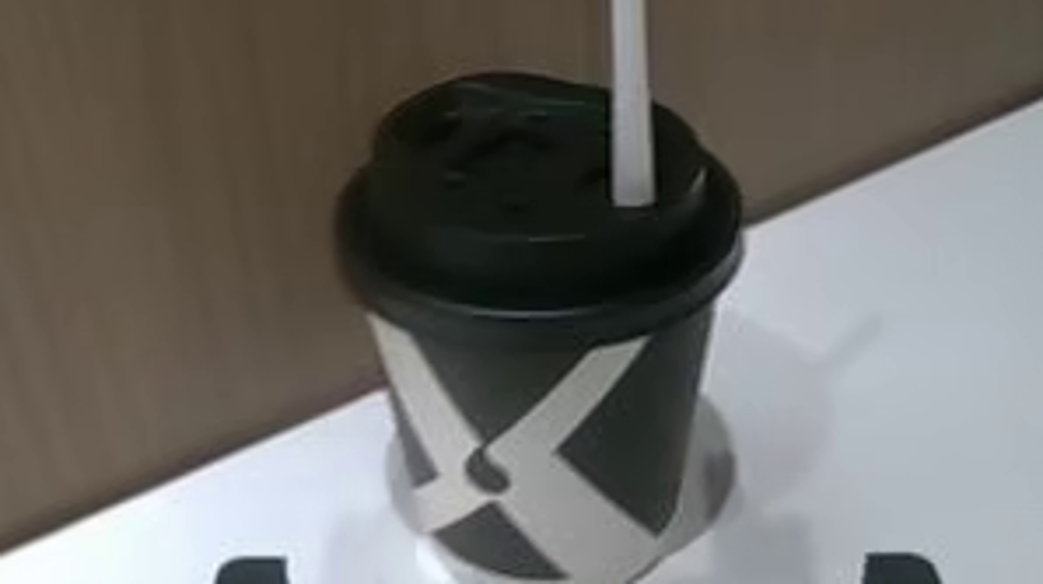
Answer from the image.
In reality, the cup is 75 millimetres wide.
The cup sits 265 millimetres from the camera.
The longest measurement of the cup is around 115 millimetres.
